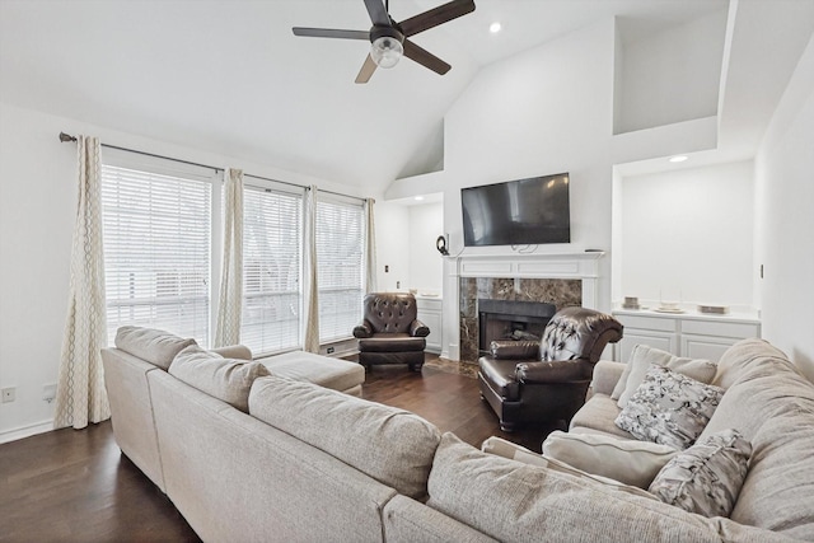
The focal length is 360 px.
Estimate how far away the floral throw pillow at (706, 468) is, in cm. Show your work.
Edge pixels: (726, 429), (692, 513)
True span ≈ 23.3 cm
Span in the image = √((726 - 692)² + (513 - 429)²) = 91 px
Depth = focal length · true span / span in the image = 360 · 23.3 / 91 = 92.2 cm
